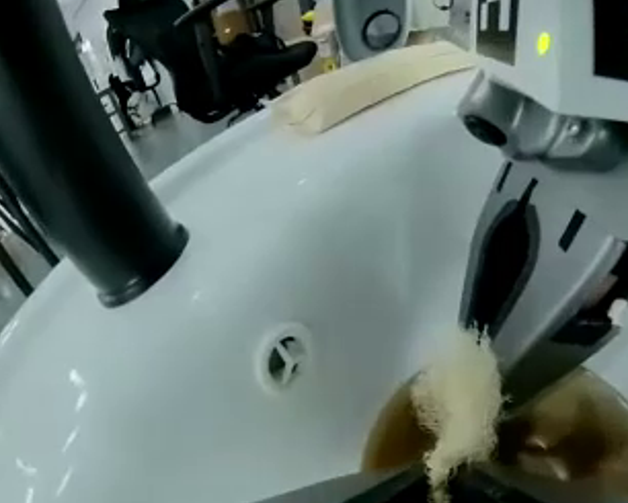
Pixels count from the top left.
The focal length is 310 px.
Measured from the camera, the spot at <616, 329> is 6.4 cm away.
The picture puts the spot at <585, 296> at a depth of 6.0 cm.
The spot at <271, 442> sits 10.0 cm from the camera.
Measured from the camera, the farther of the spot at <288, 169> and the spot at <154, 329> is the spot at <288, 169>.
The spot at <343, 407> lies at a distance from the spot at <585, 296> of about 10.1 cm.
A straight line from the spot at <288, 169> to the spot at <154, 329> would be 9.3 cm long.
